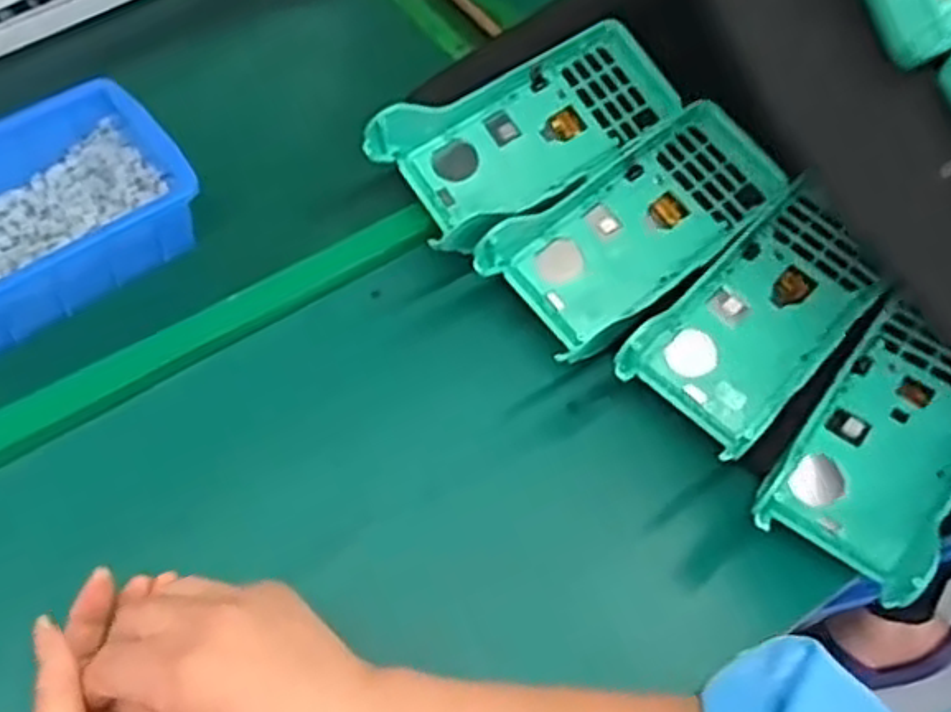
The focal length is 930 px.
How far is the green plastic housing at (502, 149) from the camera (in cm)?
51.7
